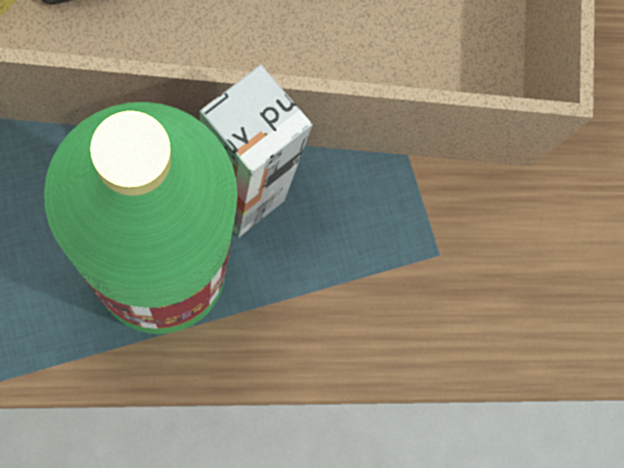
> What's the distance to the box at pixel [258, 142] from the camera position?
Roughly 536 mm
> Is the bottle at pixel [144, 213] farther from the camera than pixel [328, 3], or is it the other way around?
Pixel [328, 3]
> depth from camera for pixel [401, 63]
Roughly 749 mm
